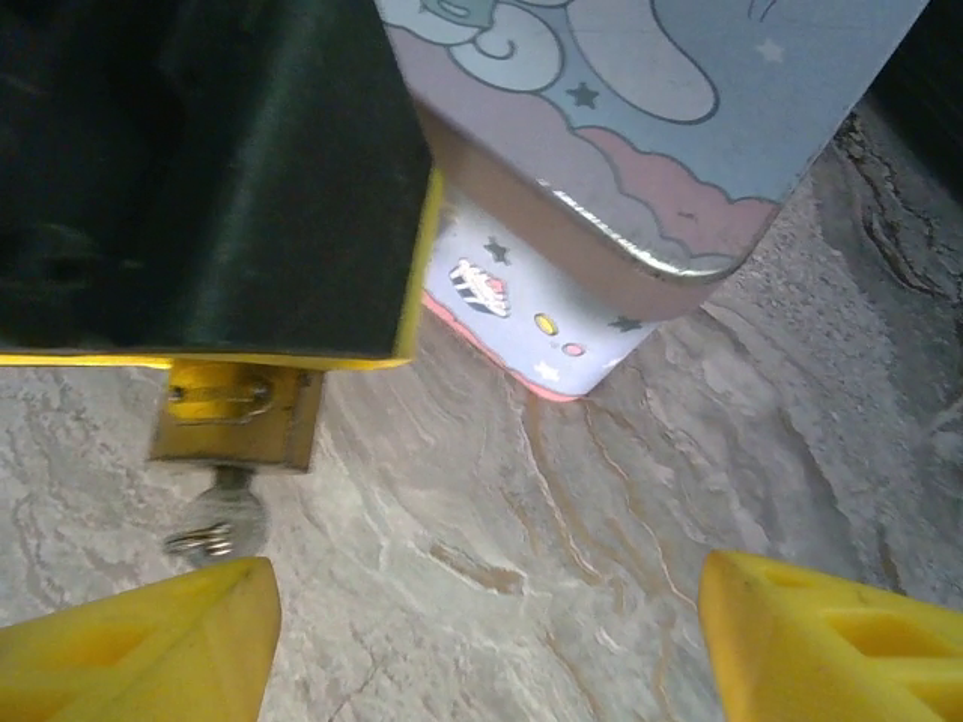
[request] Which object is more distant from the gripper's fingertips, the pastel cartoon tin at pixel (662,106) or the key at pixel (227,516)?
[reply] The pastel cartoon tin
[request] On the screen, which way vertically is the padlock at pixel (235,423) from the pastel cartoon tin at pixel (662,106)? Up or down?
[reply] Down
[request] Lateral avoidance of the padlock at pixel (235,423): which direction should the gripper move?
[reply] Right
